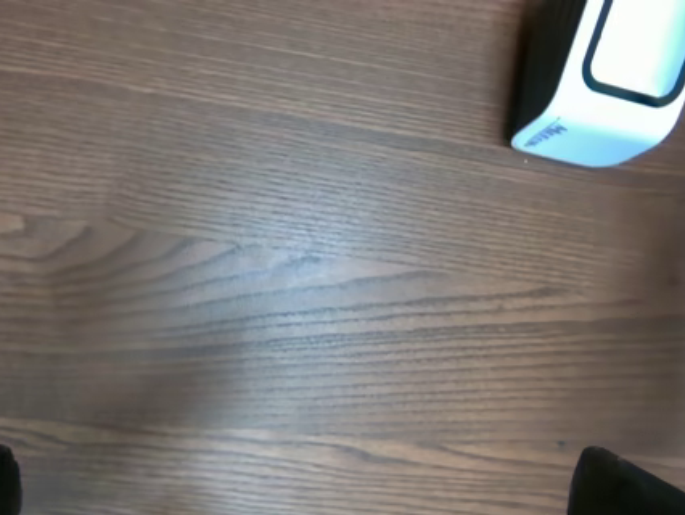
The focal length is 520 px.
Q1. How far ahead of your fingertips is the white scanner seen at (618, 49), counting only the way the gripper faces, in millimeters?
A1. 279 millimeters

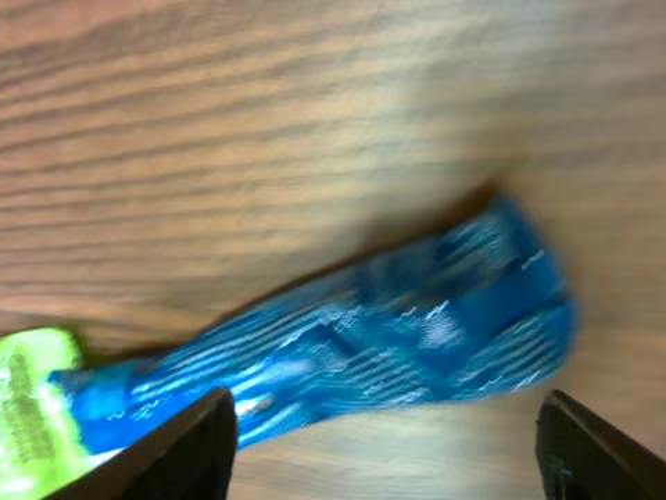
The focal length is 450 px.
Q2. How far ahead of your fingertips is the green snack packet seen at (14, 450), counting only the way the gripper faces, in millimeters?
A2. 67 millimeters

